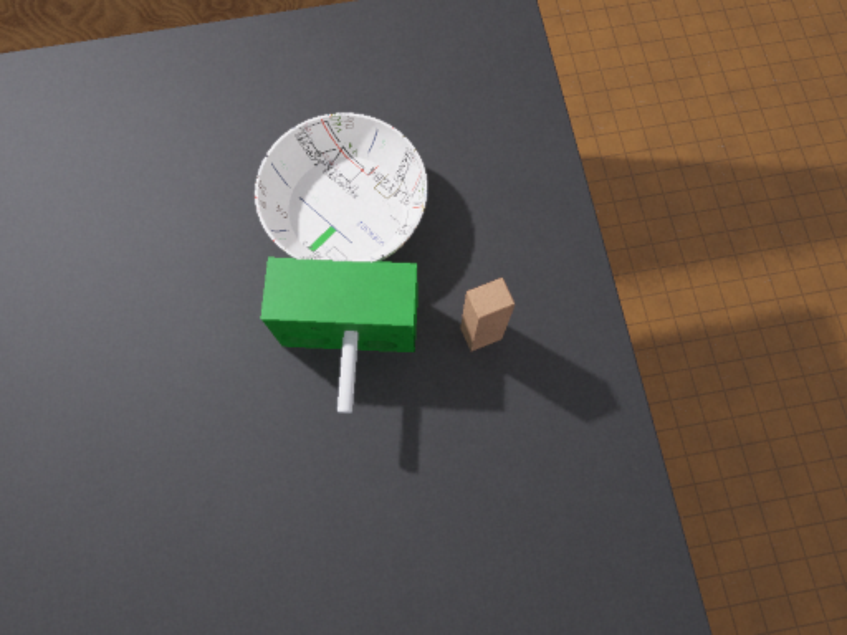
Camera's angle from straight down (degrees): 17
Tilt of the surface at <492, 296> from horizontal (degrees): 0
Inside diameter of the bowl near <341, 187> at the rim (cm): 13
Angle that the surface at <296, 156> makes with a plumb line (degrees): 32
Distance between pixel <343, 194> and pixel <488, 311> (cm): 19
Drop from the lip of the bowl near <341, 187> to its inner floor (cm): 4
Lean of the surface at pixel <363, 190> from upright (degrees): 90
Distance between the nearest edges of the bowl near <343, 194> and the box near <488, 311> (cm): 7
